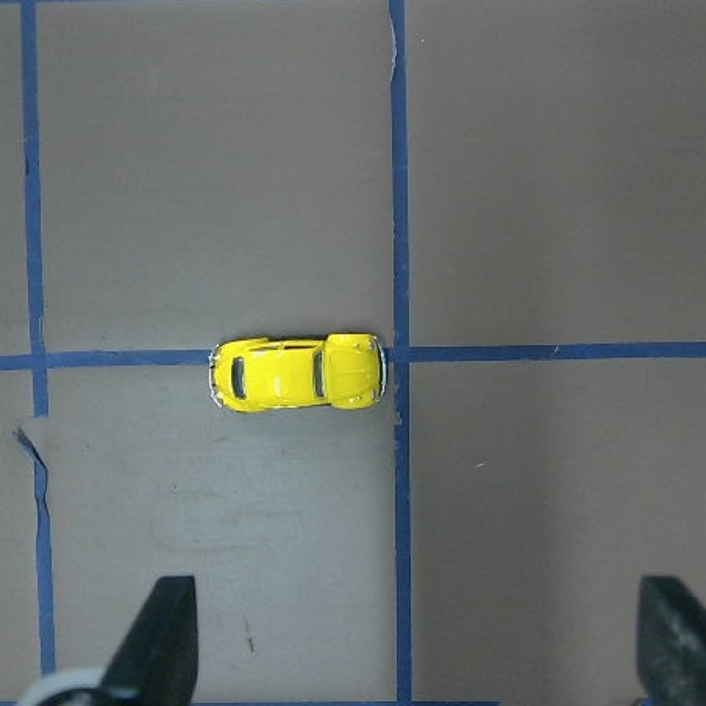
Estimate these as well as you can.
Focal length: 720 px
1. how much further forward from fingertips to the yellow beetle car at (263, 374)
286 millimeters
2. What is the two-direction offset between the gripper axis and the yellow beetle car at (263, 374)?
72 millimeters left; 0 millimeters up
